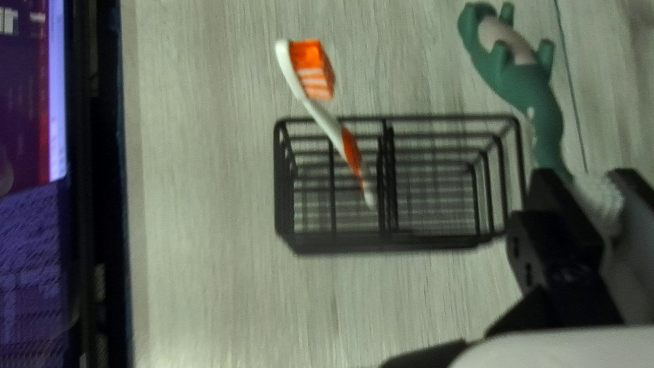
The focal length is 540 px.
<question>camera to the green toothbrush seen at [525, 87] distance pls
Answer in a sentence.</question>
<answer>The green toothbrush seen at [525, 87] is at a depth of 0.196 m.</answer>
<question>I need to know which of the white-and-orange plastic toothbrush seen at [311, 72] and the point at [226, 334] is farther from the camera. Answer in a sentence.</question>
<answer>Of the pair the white-and-orange plastic toothbrush seen at [311, 72] and the point at [226, 334], the one farther out is the point at [226, 334].</answer>
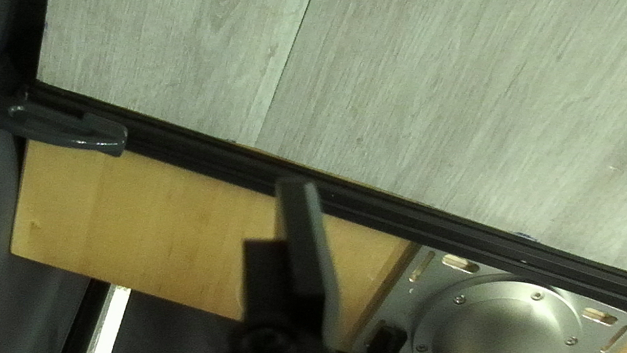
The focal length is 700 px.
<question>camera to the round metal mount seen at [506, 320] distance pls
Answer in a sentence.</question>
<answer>The round metal mount seen at [506, 320] is at a depth of 0.513 m.</answer>
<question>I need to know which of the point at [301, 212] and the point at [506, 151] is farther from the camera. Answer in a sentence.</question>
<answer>Of the pair the point at [301, 212] and the point at [506, 151], the one farther out is the point at [506, 151].</answer>
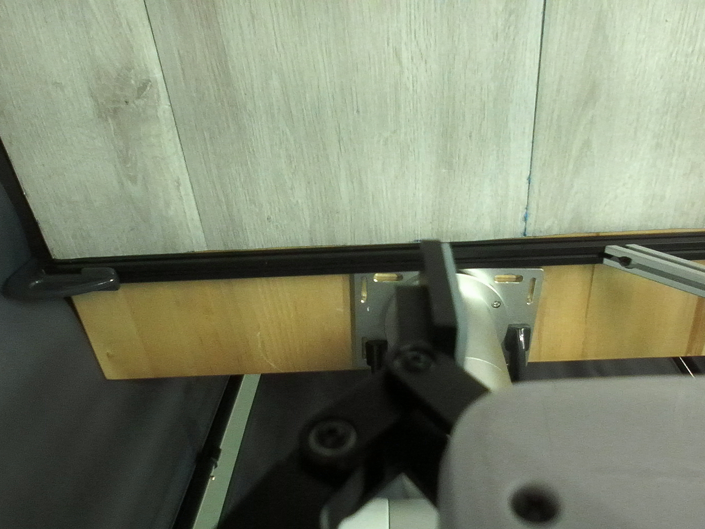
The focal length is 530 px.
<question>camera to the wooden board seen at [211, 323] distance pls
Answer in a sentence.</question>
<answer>The wooden board seen at [211, 323] is at a depth of 0.574 m.</answer>
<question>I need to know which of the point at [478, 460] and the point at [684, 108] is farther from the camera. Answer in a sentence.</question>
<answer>Of the pair the point at [478, 460] and the point at [684, 108], the one farther out is the point at [684, 108].</answer>
